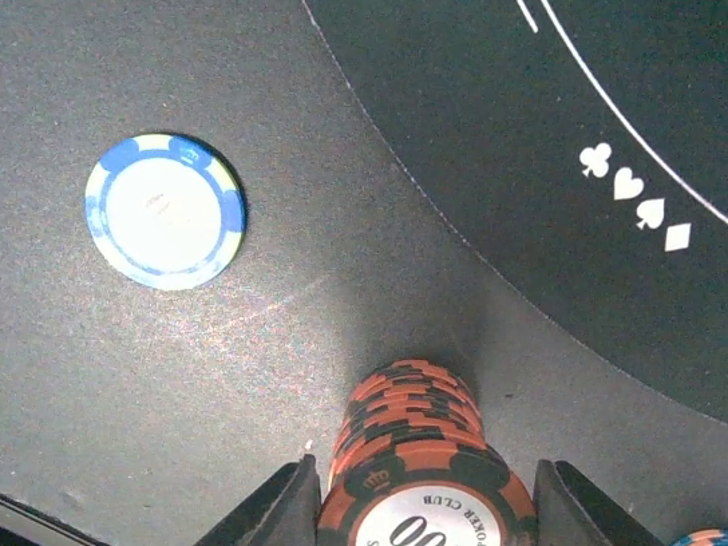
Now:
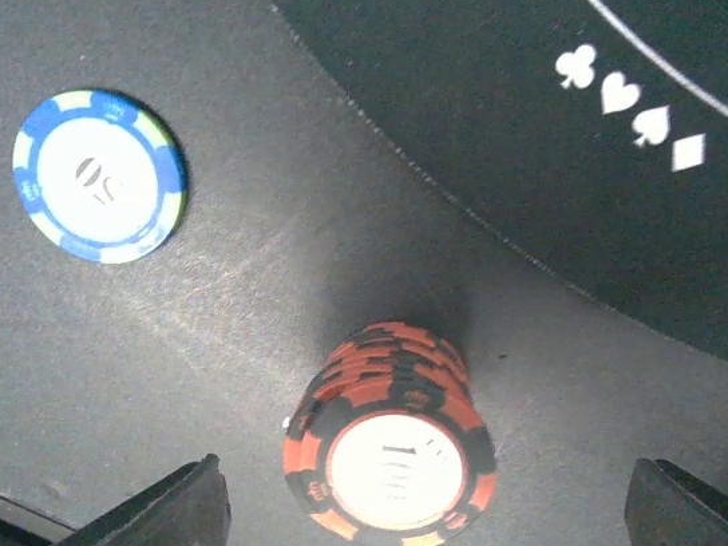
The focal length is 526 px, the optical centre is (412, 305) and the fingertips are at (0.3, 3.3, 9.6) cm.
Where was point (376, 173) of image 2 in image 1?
[418, 230]
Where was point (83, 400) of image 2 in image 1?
[116, 414]
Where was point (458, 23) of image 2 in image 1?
[502, 114]
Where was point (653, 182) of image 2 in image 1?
[648, 259]
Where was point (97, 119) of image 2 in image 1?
[172, 161]
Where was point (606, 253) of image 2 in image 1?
[604, 313]
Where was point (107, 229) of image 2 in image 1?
[167, 258]
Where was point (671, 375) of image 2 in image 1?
[648, 419]
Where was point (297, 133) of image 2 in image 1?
[353, 189]
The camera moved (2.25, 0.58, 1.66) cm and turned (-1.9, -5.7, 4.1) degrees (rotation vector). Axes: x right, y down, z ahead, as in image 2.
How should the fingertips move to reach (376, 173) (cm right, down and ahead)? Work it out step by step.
In image 1: (418, 230)
Lens distortion: small
With the camera's turn undone = (418, 230) rotated by (1.9, 5.7, -4.1) degrees = (465, 210)
Shift in x = 465 - 376 = 89 px
Pixels from centre = 465 - 412 = 53 px
Depth = (focal length × move right - pixels from centre × move ahead) / shift = (526 × 2.25 - 53 × 1.66) / 89 = (1183.5 - 87.98) / 89 = 1095.52 / 89 = 12.3 cm
Right of the camera = (x - centre x) × depth / focal length = (376 - 412) × 12.3 / 526 = -0.8 cm
Down from the camera = (y - centre y) × depth / focal length = (173 - 305) × 12.3 / 526 = -3.1 cm
Offset = (right, down, depth) - fingertips = (-0.8, -3.1, 12.3) - (0.3, 3.3, 9.6) = (-1.1, -6.4, 2.7) cm
Between the fingers? no
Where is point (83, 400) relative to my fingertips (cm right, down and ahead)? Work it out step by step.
In image 1: (116, 414)
Lens distortion: small
With the camera's turn undone = (116, 414) rotated by (1.9, 5.7, -4.1) degrees = (190, 409)
Shift in x = 190 - 83 = 107 px
Pixels from centre = 190 - 412 = -222 px
Depth = (focal length × move right - pixels from centre × move ahead) / shift = (526 × 2.25 - (-222) × 1.66) / 107 = (1183.5 - (-368.52)) / 107 = 1552.02 / 107 = 14.5 cm
Right of the camera ≈ -9.2 cm
Down from the camera ≈ 2.7 cm
Offset = (right, down, depth) - fingertips = (-9.2, 2.7, 14.5) - (0.3, 3.3, 9.6) = (-9.5, -0.6, 4.9) cm
Between the fingers? no
